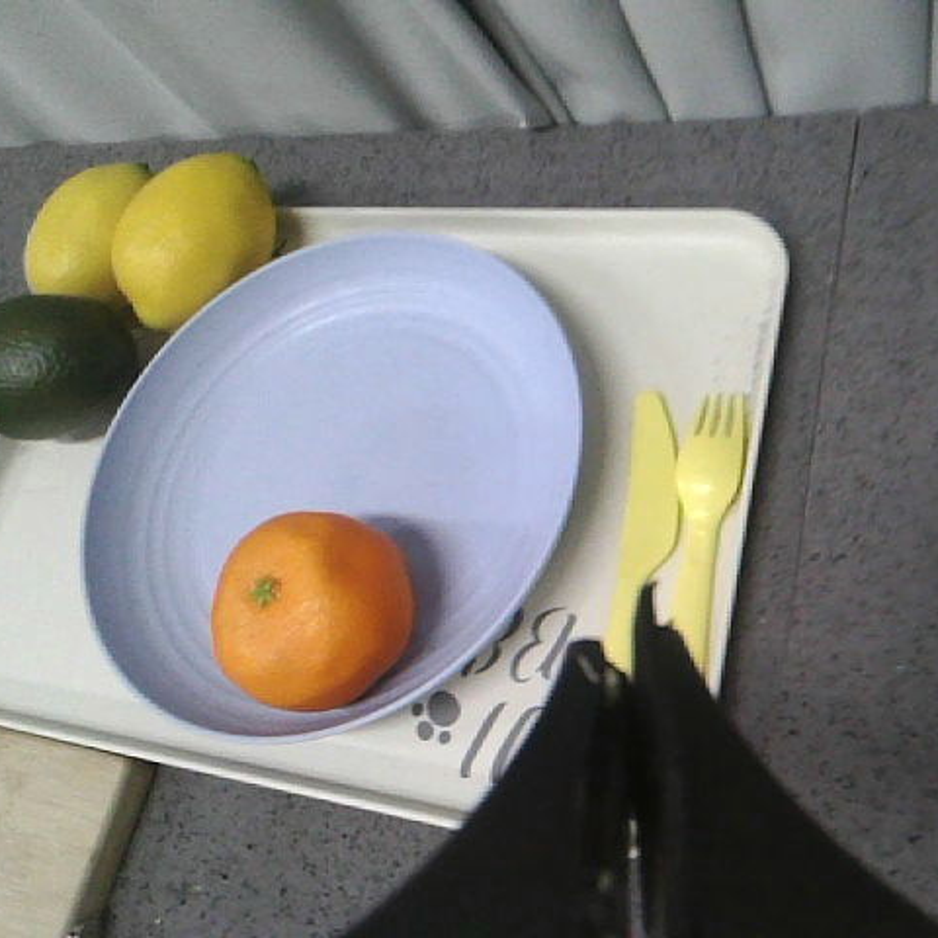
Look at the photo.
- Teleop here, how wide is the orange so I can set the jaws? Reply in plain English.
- 70 mm, roughly.
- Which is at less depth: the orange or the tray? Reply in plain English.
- The orange sits closer.
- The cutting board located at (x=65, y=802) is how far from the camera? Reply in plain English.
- That's 374 mm.
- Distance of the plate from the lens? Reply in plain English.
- Estimated at 445 mm.
